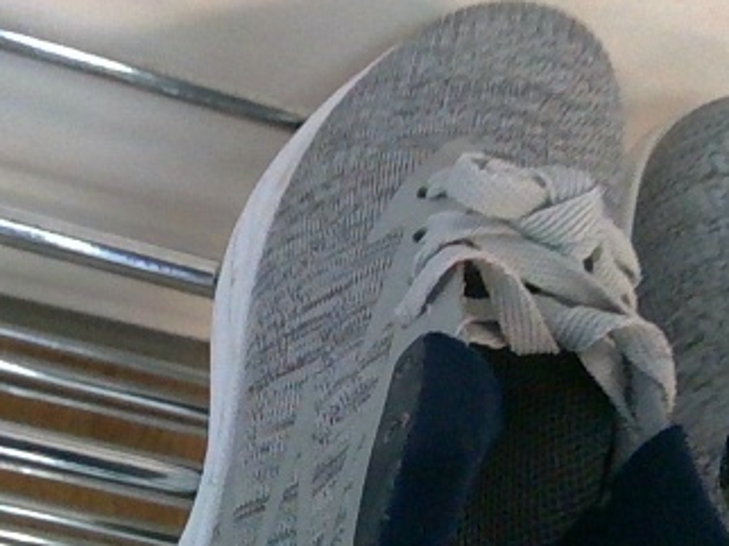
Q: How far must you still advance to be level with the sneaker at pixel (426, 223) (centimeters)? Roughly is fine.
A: The sneaker at pixel (426, 223): 8 cm.
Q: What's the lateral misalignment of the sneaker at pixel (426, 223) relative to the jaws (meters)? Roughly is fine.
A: 0.02 m right or so.
